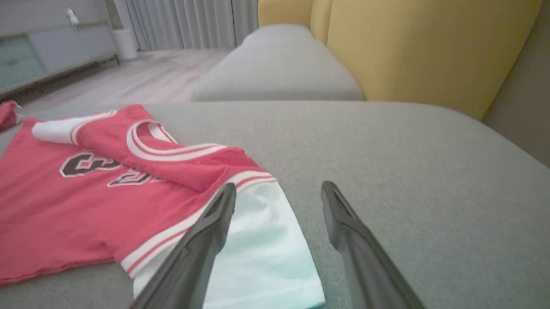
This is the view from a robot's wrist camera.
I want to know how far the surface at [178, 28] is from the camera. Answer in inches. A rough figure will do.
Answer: Roughly 133 inches.
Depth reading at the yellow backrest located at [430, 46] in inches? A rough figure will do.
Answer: The depth is 19 inches.
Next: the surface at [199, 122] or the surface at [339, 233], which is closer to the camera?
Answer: That would be the surface at [339, 233].
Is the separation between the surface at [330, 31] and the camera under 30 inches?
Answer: no
